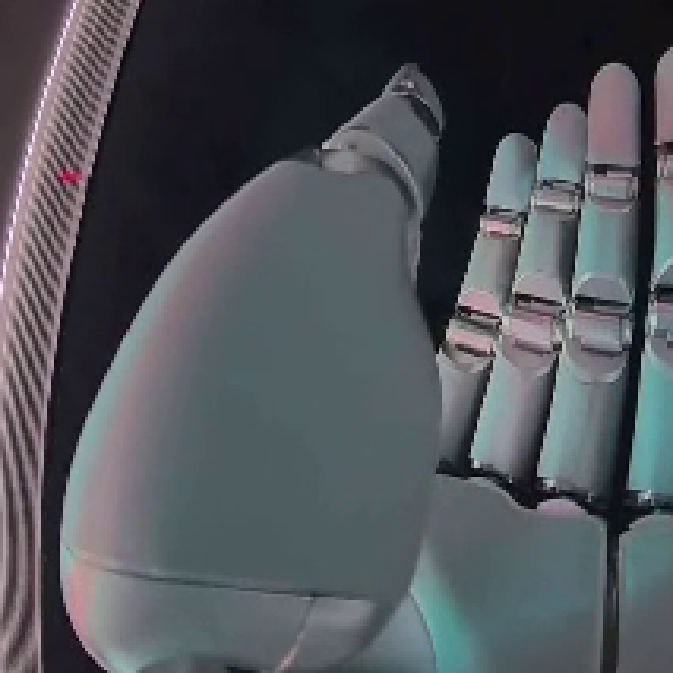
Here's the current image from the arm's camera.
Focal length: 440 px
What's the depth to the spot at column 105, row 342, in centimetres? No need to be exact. About 100 centimetres
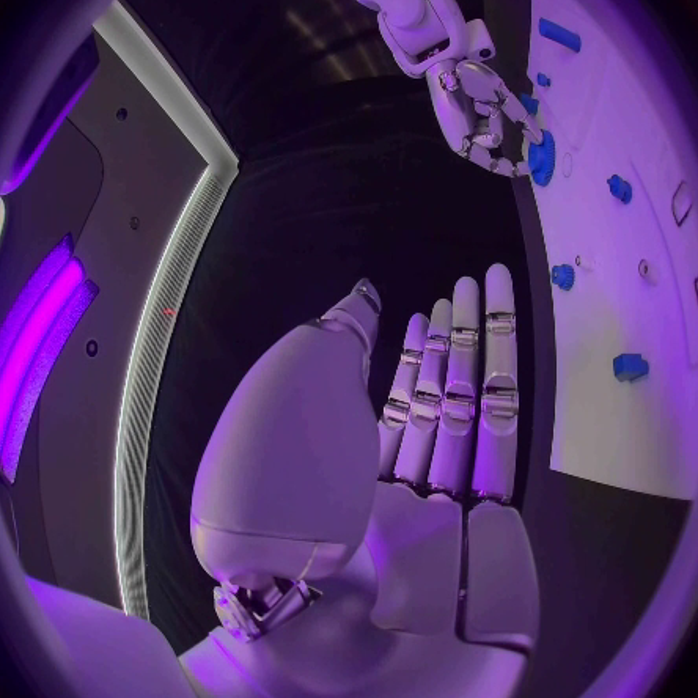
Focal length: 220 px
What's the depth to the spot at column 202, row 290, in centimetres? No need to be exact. About 100 centimetres
